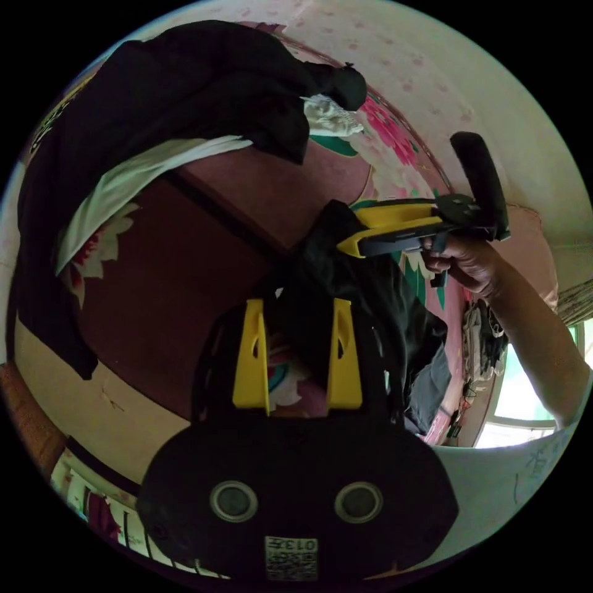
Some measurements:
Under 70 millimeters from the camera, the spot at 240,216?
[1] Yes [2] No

[2]

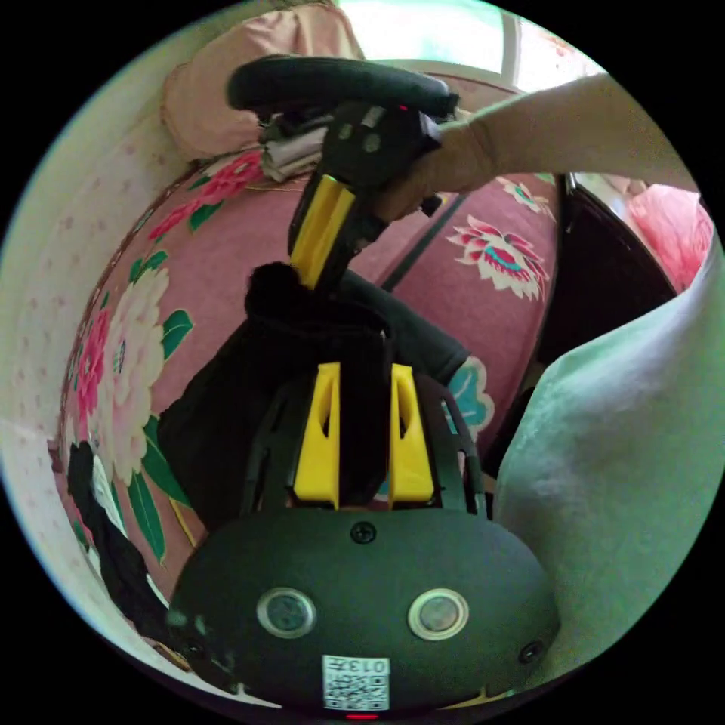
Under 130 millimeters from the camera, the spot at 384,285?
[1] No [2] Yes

[1]

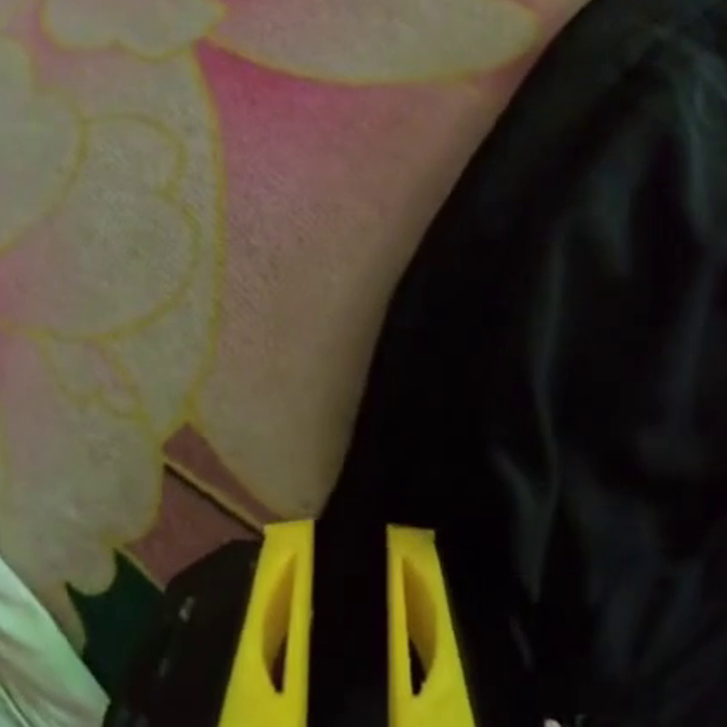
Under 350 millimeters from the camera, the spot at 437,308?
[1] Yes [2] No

[1]

